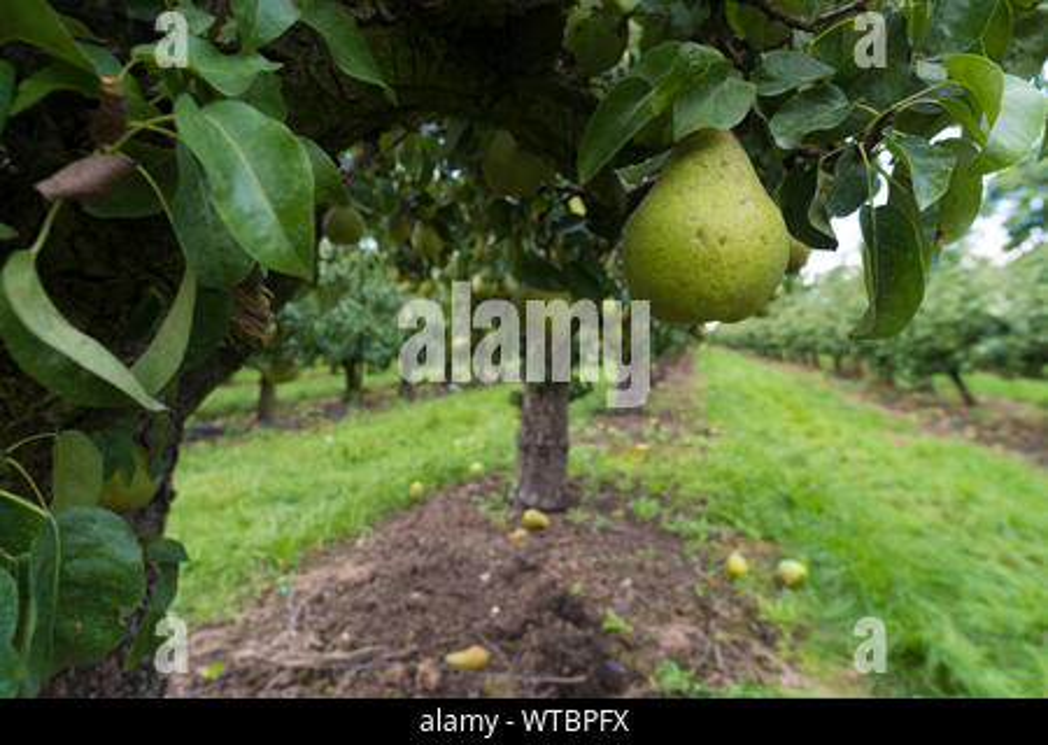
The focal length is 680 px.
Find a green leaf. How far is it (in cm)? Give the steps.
Pixel: (255, 180)
Edges: (187, 96), (310, 273)
Size in the image = sqrt((310 - 187)^2 + (273 - 96)^2) = 216 px
True size ≈ 7.8 cm
Depth = focal length * true size / size in the image = 680 * 7.8 / 216 = 24.6 cm
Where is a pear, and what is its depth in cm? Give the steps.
Pixel: (706, 236)
Edges: (692, 324), (720, 131)
Size in the image = sqrt((720 - 692)^2 + (324 - 131)^2) = 195 px
True size ≈ 9.5 cm
Depth = focal length * true size / size in the image = 680 * 9.5 / 195 = 33.1 cm
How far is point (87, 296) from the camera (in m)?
0.312
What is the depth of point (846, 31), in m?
0.324
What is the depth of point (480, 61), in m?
0.398
